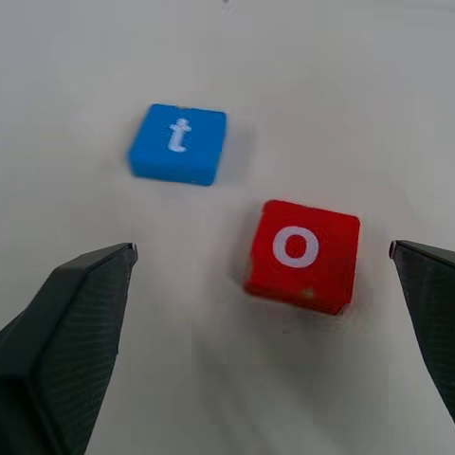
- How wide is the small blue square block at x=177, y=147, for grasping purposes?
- 3.3 cm
